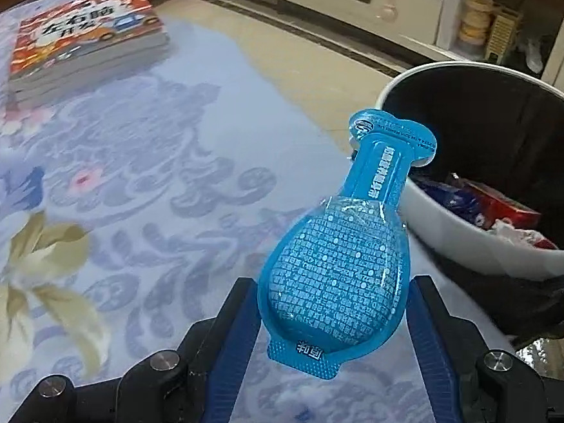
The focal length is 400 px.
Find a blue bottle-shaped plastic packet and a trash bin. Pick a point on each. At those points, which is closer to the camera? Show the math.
Blue bottle-shaped plastic packet: at (336, 275), depth: about 11.1 cm
Trash bin: at (508, 133), depth: about 33.8 cm
Depths: 11.1 < 33.8
Closer to the camera: blue bottle-shaped plastic packet
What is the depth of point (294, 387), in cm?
15.7
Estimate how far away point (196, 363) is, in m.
0.076
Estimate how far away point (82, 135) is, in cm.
25.6
